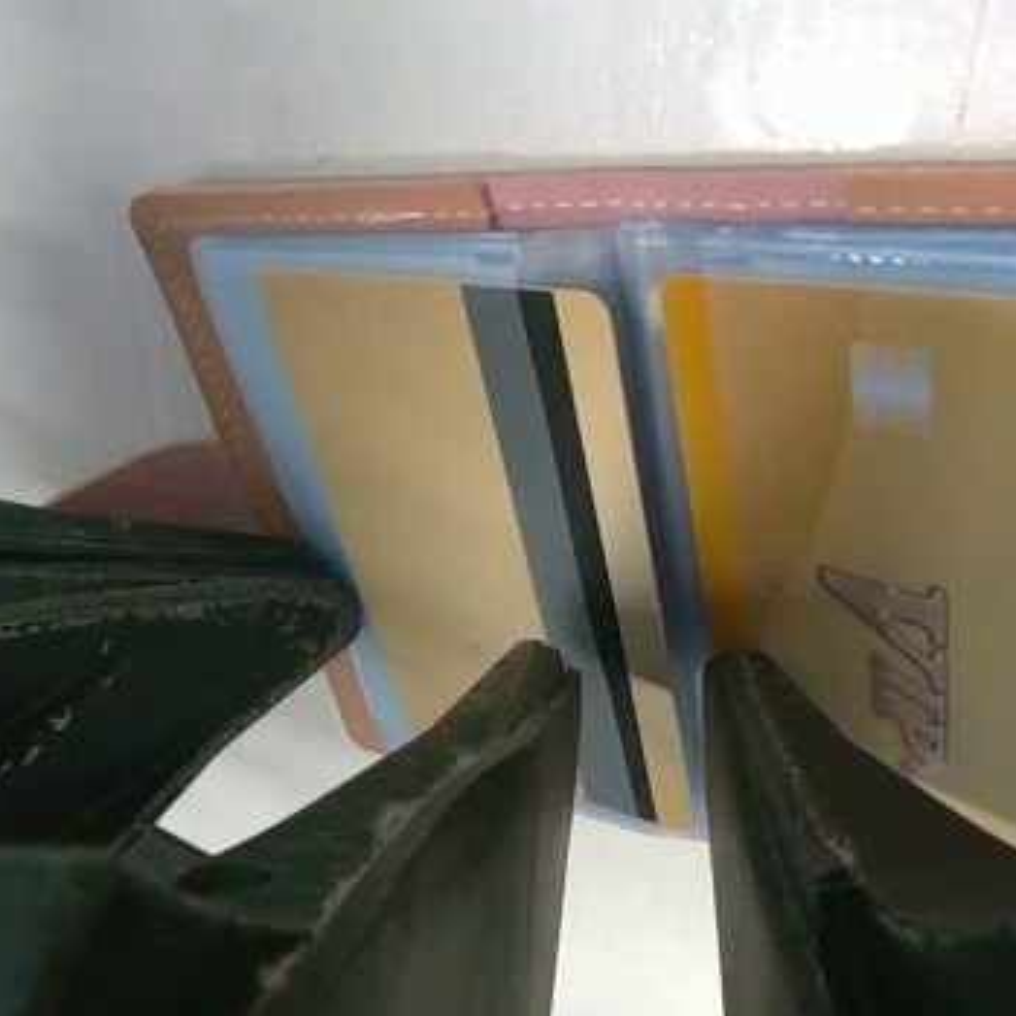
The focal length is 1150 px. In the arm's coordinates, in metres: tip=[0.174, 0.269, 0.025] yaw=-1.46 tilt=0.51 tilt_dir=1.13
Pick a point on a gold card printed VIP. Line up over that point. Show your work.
Gold card printed VIP: pixel (935, 475)
Where the gripper would land: (655, 646)
Gap right in the picture ≈ 0.032 m
Gap up in the picture ≈ 0.036 m
Picture right, in the arm's axes = (cos(yaw), sin(yaw)) = (cos(-1.46), sin(-1.46)) = (0.111, -0.994)
Picture up, in the arm's axes = (-sin(yaw), cos(yaw)) = (0.994, 0.111)
Move = gap right · picture right + gap up · picture up = 0.032 · (0.111, -0.994) + 0.036 · (0.994, 0.111) = (0.039, -0.028) m
Goal = tip + move = (0.174, 0.269) + (0.039, -0.028) = (0.213, 0.241) m
Distance to move = √(0.039² + (-0.028)²) = 0.048 m
Lined up before moving (within 0.02 m)? 0.048 ≥ 0.02, so no
